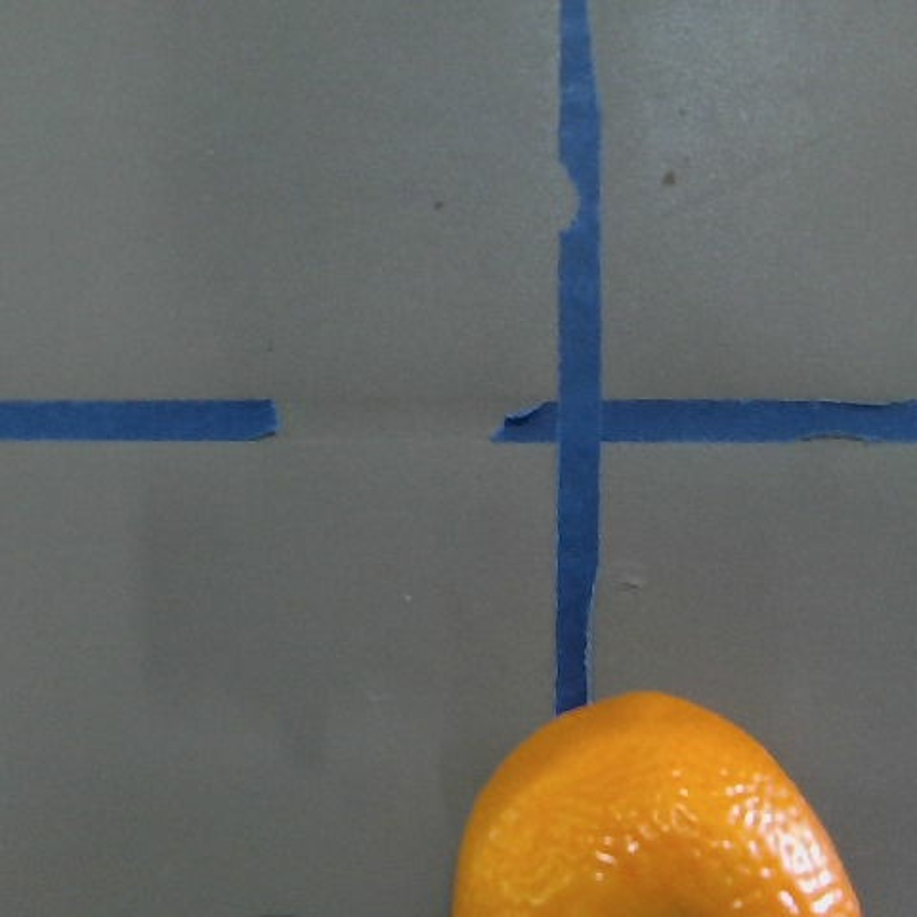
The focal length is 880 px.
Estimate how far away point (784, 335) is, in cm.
20.3
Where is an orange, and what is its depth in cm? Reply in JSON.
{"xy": [639, 807], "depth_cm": 14.7}
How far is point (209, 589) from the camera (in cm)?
21.0
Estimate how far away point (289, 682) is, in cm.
20.7
